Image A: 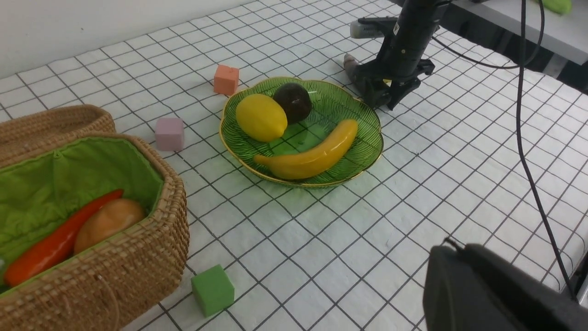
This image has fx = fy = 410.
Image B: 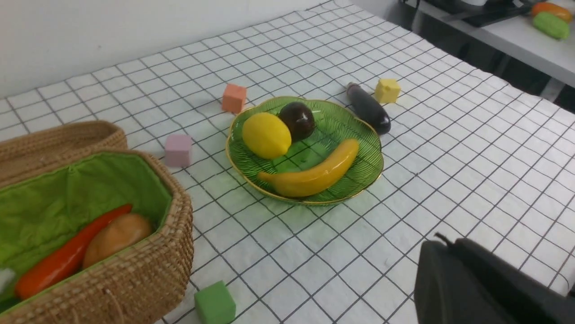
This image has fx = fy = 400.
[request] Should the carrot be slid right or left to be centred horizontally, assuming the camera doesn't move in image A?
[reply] right
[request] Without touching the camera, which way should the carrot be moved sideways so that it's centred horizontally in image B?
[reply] right
